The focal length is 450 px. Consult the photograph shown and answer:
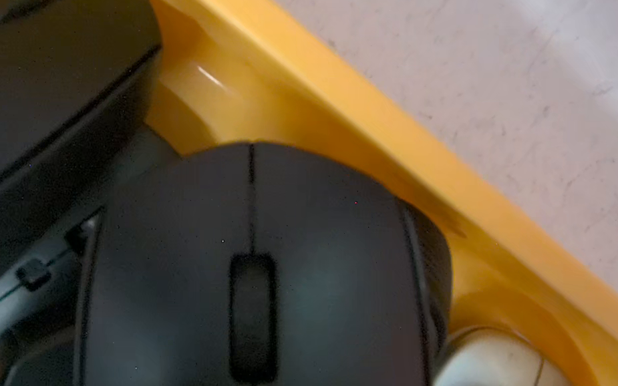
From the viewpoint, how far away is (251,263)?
0.249 feet

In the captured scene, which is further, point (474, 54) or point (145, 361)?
point (474, 54)

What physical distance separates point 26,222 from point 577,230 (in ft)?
0.516

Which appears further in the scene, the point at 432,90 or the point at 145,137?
the point at 432,90

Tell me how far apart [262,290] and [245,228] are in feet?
0.034

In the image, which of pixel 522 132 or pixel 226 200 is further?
pixel 522 132

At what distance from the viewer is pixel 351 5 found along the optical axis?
12.6 cm

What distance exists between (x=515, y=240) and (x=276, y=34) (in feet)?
0.169

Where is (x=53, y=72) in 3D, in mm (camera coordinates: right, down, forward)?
(-49, -22, 82)

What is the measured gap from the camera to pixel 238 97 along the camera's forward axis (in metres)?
0.126

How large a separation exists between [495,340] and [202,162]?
0.350 ft

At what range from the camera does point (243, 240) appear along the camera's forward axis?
76 millimetres

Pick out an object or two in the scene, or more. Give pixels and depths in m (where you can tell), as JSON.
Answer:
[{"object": "black mouse", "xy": [246, 356], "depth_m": 0.072}, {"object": "box wall", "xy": [407, 125]}]

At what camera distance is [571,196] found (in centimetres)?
14.9

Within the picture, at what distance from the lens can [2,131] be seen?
0.254ft

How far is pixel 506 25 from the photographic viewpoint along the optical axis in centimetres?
13.2

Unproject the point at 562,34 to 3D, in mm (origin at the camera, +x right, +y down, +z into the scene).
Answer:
(70, -41, 135)

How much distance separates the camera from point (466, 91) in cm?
13.6
